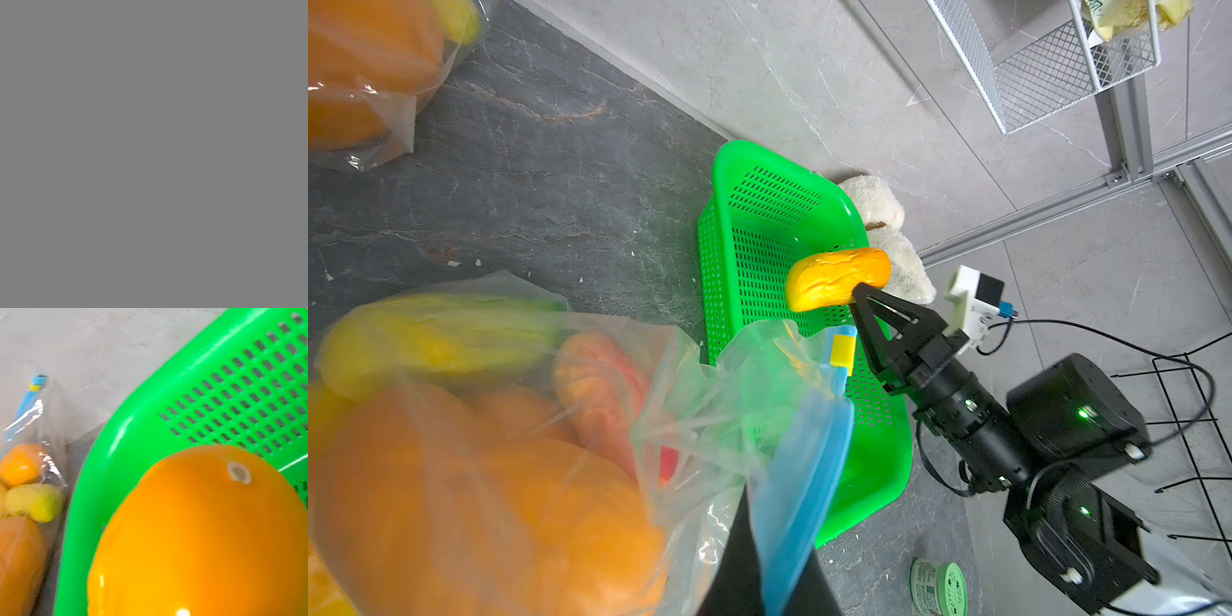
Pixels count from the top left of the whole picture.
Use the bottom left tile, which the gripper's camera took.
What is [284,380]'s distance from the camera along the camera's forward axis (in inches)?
8.43

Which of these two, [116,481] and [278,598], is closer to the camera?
[278,598]

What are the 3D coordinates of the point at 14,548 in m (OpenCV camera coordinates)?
(-0.138, 0.083, 0.442)

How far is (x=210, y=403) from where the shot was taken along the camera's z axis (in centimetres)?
23.3

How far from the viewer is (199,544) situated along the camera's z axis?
8.3 centimetres

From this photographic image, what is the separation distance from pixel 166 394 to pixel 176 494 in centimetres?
14.9

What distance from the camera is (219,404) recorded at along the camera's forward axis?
23.4cm

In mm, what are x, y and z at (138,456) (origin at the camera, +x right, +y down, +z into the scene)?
(-8, -3, 257)

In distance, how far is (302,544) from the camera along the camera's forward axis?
0.091 metres

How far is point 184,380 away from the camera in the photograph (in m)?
0.225

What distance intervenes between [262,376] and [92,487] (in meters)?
0.116

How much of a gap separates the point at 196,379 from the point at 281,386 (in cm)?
4.7

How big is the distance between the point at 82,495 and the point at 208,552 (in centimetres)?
18.0

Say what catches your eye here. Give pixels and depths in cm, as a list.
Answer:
- mango (199, 584): 8.0 cm

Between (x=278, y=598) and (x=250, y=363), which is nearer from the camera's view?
(x=278, y=598)

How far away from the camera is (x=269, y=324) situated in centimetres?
19.2

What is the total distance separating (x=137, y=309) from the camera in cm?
36.9
